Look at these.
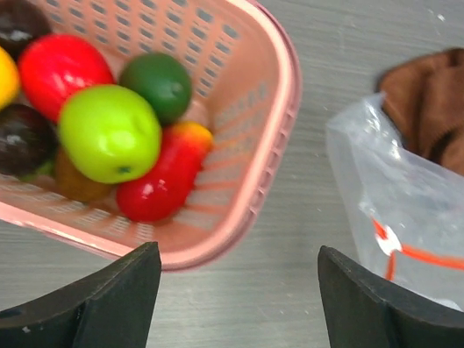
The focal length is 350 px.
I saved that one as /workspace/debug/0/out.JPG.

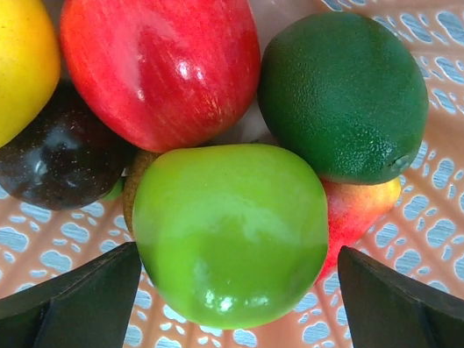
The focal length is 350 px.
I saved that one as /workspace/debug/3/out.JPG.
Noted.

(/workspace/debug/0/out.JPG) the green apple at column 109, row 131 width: 7.5 cm
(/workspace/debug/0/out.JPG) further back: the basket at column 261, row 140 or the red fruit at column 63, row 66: the red fruit
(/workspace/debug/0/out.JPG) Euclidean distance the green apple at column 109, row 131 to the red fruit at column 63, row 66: 8.5 cm
